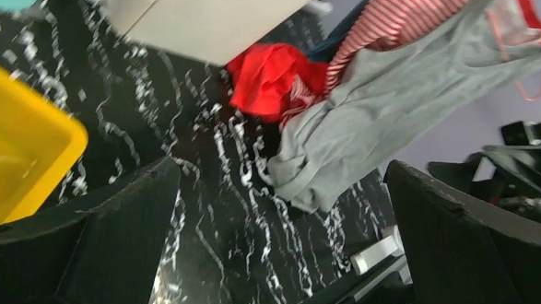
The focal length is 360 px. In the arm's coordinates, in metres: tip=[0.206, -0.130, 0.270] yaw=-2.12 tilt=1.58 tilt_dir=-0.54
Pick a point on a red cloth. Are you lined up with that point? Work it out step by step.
Red cloth: at (264, 72)
Going straight down, the gripper lands at: (49, 285)
Offset right in the image ~ 0.155 m
Offset up in the image ~ 0.333 m
Image right, in the arm's axes = (cos(yaw), sin(yaw)) = (cos(-2.12), sin(-2.12)) = (-0.522, -0.853)
Image up, in the arm's axes = (-sin(yaw), cos(yaw)) = (0.853, -0.522)
Move = offset right * image right + offset up * image up = 0.155 * (-0.522, -0.853) + 0.333 * (0.853, -0.522) = (0.203, -0.306) m
Goal = tip + move = (0.206, -0.130) + (0.203, -0.306) = (0.409, -0.436) m
Distance to move = sqrt(0.203**2 + (-0.306)**2) = 0.367 m
Lined up (within 0.02 m)? 0.367 >= 0.02, so no
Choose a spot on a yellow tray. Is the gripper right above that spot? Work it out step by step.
Yellow tray: at (39, 141)
Going straight down, the gripper lands at: (49, 285)
Offset right in the image ~ -0.061 m
Offset up in the image ~ 0.094 m
Image right, in the arm's axes = (cos(yaw), sin(yaw)) = (cos(-2.12), sin(-2.12)) = (-0.522, -0.853)
Image up, in the arm's axes = (-sin(yaw), cos(yaw)) = (0.853, -0.522)
Move = offset right * image right + offset up * image up = -0.061 * (-0.522, -0.853) + 0.094 * (0.853, -0.522) = (0.112, 0.003) m
Goal = tip + move = (0.206, -0.130) + (0.112, 0.003) = (0.318, -0.127) m
Distance to move = sqrt(0.112**2 + 0.003**2) = 0.112 m
Lined up (within 0.02 m)? 0.112 >= 0.02, so no
